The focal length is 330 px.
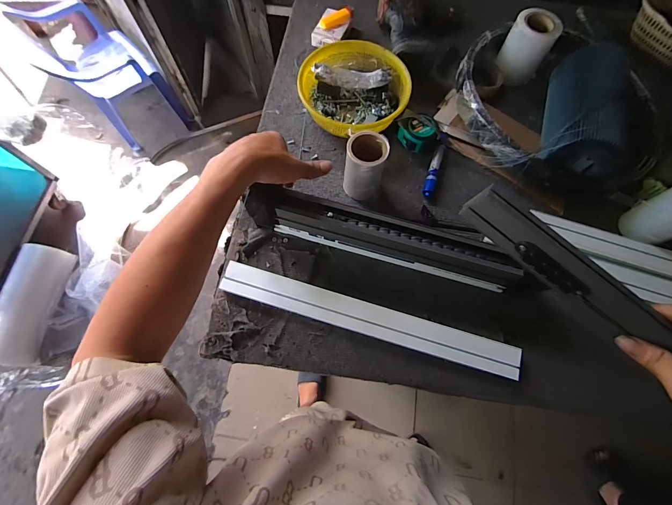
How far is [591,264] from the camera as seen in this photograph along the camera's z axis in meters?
0.306

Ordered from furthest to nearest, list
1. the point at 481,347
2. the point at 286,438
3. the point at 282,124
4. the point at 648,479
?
the point at 648,479, the point at 282,124, the point at 481,347, the point at 286,438

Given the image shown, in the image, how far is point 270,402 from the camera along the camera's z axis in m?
1.512

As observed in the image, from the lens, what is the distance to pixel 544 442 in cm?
135.9

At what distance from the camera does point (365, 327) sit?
1.636ft

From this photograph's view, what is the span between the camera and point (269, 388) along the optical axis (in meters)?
1.529

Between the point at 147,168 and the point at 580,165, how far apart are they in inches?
87.62

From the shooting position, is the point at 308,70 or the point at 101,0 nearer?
the point at 308,70

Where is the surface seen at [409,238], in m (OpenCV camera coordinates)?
(0.106, -0.020, 0.471)

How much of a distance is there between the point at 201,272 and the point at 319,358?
220mm

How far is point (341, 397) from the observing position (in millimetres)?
1446

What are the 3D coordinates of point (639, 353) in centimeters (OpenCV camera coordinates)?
(29.5, 9.8, 31.8)

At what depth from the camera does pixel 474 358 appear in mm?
491

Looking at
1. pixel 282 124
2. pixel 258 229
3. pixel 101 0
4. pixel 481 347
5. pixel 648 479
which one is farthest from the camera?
pixel 101 0

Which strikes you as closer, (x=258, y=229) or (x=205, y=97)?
(x=258, y=229)

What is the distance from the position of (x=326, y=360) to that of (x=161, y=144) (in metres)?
2.189

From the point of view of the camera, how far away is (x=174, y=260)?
0.323 meters

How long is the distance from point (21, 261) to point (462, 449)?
231.5cm

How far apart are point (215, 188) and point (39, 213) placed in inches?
82.18

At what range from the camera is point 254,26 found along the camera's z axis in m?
1.728

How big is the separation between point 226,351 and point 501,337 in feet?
1.373

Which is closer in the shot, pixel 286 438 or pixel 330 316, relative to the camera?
pixel 286 438

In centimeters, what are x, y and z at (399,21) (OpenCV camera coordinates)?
(13.2, -47.7, 67.6)
